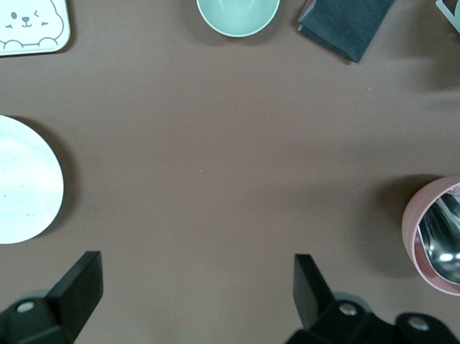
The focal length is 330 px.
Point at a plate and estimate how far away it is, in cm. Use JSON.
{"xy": [7, 185], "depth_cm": 56.6}
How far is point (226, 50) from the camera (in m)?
0.529
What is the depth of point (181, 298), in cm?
61.8
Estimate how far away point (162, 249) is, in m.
0.597
